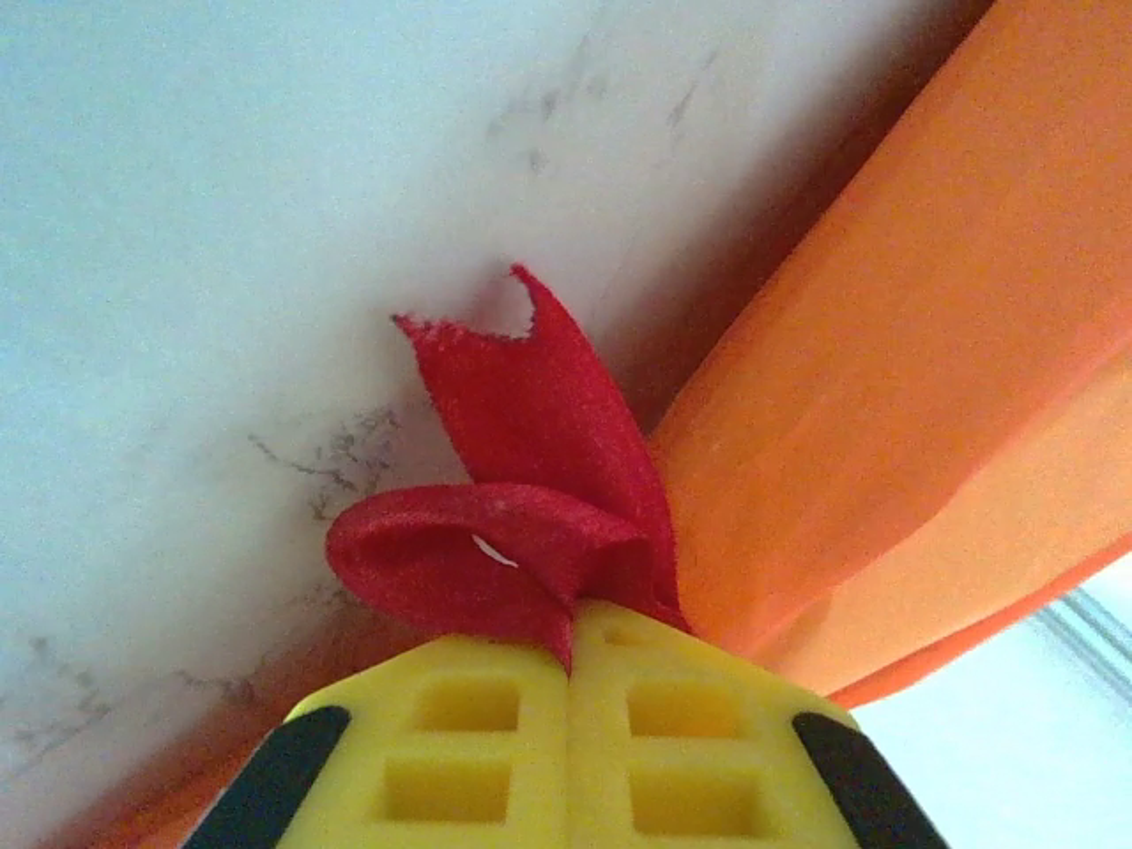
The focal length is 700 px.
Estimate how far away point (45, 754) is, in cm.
8.3
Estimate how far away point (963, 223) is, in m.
0.085
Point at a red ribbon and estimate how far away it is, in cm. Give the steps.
Position in the image: (568, 503)
Endpoints: (408, 317), (548, 648)
Span in pixels = sqrt((548 - 408)**2 + (648 - 317)**2) = 359 px
Physical span ~ 3.9 cm
Depth = focal length * physical span / span in pixels = 700 * 3.9 / 359 = 7.6 cm
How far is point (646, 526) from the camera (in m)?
0.084
